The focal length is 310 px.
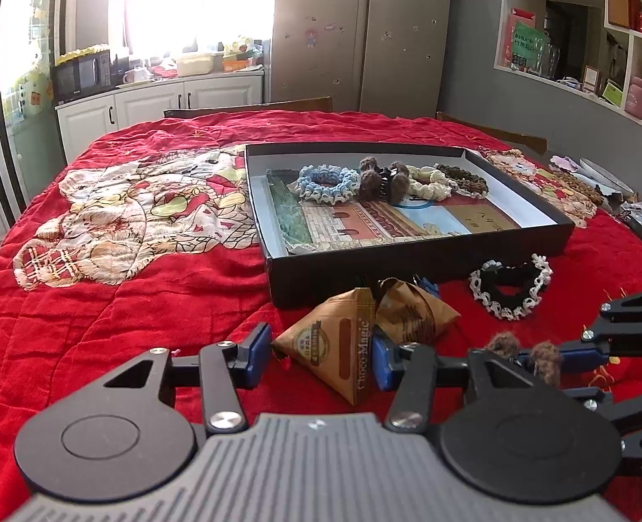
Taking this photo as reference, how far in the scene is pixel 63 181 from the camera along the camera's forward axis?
0.994 feet

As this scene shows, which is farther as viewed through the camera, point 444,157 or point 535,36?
point 535,36

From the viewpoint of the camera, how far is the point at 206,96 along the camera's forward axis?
1507 millimetres

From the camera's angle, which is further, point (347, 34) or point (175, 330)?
point (347, 34)

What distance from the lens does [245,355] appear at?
112mm

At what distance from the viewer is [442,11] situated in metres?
1.143

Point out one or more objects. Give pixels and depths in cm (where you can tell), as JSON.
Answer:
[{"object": "fuzzy clip", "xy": [526, 354], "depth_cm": 13.4}, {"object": "binder clip", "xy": [428, 287]}, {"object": "box", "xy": [405, 258], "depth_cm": 19.6}]

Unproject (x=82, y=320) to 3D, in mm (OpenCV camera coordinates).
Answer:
(-167, 43, 167)

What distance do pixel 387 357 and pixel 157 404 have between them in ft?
0.267

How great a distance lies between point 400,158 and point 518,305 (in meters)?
0.260

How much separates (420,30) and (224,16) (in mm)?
1300

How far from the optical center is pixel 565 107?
794mm

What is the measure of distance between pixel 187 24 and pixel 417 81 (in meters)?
1.581

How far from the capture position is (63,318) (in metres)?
0.164

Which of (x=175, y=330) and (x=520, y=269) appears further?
(x=520, y=269)

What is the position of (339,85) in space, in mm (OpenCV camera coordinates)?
(91, -850, 1331)

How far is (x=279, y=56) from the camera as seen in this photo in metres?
1.187

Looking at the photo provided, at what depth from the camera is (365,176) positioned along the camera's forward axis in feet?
0.974
